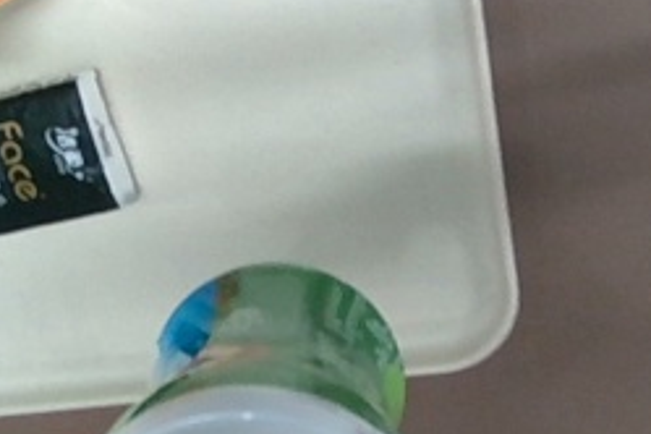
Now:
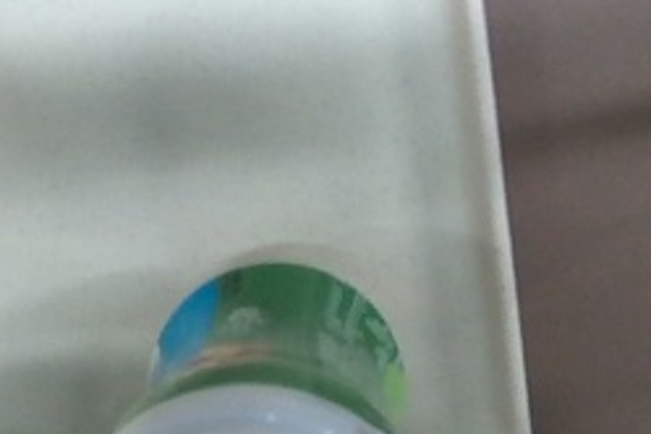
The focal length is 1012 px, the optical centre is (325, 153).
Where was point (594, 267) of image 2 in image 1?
[536, 4]
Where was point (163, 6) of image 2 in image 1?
out of view
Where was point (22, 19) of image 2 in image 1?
out of view
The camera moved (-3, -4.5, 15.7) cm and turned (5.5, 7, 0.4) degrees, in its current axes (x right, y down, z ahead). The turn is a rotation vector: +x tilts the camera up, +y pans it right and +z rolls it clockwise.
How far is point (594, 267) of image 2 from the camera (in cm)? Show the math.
In image 1: (536, 4)
Lens distortion: small
Without the rotation = (536, 4) rotated by (-5.5, -7, -0.4) degrees = (407, 103)
Parallax in x = 407 - 594 = -187 px
Pixels from centre = 407 - 325 = 82 px
Depth = (focal length * move right - pixels from centre * move ahead) / parallax = (1012 * (-3) - 82 * 15.7) / (-187) = (-3036 - 1287.4) / (-187) = -4323.4 / (-187) = 23.1 cm
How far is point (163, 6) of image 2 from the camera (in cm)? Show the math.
In image 1: out of view, so can't triangulate
Depth ~ 21.4 cm
